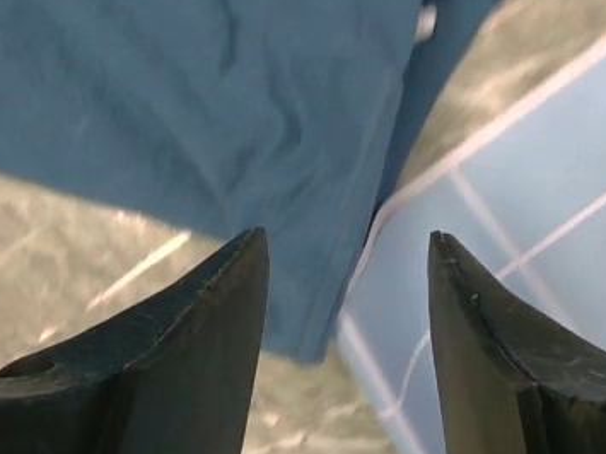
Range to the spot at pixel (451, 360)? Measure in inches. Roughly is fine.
4
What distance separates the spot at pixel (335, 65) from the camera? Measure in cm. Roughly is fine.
25
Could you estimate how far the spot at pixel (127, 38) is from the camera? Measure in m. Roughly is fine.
0.26
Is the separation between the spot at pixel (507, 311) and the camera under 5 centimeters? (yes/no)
no
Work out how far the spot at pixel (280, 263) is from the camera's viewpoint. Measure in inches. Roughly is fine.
10
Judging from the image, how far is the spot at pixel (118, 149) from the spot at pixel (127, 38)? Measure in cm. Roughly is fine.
4
